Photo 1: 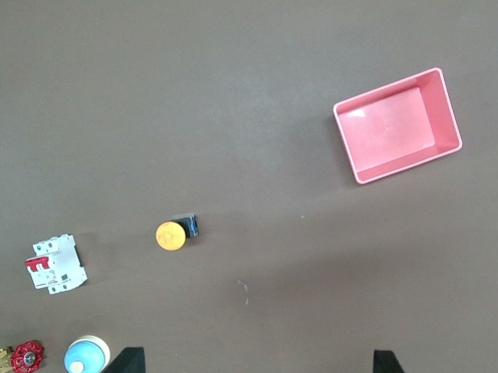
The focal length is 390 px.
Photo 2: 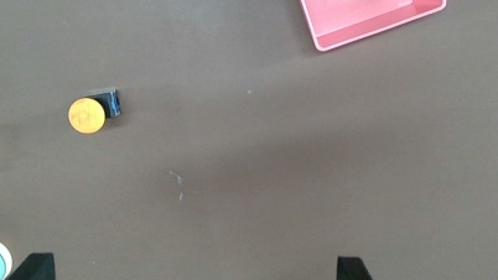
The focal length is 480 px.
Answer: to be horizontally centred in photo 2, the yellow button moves right.
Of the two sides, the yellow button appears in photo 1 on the left.
